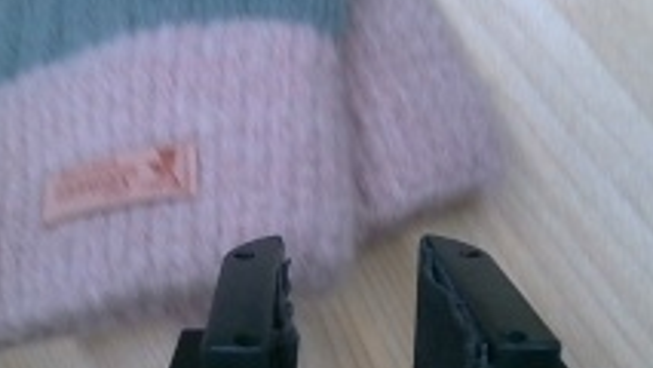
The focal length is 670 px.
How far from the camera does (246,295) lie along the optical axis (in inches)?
3.23

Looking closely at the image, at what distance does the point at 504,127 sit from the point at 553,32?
0.96 inches

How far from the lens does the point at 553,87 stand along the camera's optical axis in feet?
0.50

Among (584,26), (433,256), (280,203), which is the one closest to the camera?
(433,256)

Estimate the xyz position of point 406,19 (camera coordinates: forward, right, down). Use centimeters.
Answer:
(14.5, 1.7, -3.4)

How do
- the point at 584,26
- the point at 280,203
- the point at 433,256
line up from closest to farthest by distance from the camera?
the point at 433,256 < the point at 280,203 < the point at 584,26

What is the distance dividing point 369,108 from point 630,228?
0.202 ft

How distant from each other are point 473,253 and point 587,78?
0.245 ft

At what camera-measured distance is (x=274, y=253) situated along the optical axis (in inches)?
3.71

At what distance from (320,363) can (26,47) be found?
0.321ft

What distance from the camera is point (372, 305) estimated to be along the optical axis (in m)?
0.14

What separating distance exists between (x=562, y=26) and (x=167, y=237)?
9.9 centimetres

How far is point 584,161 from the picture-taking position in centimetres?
14.8

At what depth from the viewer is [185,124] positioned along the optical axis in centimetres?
13.9

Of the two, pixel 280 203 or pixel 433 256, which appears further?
pixel 280 203

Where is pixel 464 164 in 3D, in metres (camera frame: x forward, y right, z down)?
(0.133, 0.027, -0.004)

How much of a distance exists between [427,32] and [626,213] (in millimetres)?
57

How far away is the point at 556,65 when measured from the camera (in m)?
0.15

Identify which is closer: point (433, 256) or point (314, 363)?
point (433, 256)

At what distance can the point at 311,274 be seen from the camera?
0.13 m

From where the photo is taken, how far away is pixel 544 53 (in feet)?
0.51

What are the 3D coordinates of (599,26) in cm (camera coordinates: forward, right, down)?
(15.4, 6.0, -3.5)

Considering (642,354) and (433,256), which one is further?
(642,354)
